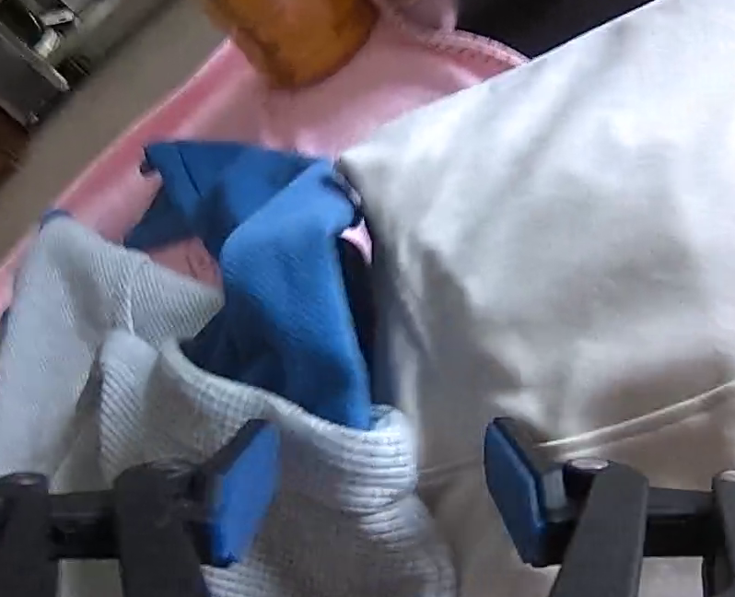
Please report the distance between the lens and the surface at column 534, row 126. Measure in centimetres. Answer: Roughly 21 centimetres
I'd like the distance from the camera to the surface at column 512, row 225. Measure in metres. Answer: Roughly 0.19 metres
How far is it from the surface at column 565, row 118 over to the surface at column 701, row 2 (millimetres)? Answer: Roughly 74 millimetres
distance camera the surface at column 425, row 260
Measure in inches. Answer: Roughly 8 inches
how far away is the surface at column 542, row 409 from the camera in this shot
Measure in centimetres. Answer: Roughly 16 centimetres
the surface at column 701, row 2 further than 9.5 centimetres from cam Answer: Yes
